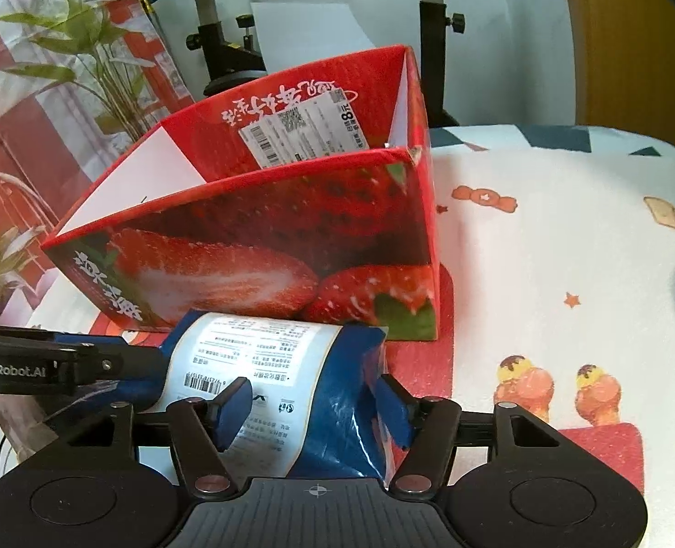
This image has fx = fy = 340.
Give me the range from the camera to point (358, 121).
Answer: 32.0 cm
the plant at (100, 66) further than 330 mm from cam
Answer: yes
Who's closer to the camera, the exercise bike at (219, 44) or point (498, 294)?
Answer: point (498, 294)
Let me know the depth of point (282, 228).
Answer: 15.1 cm
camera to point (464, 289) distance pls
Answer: 21.9 cm
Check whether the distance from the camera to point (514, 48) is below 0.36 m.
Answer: no
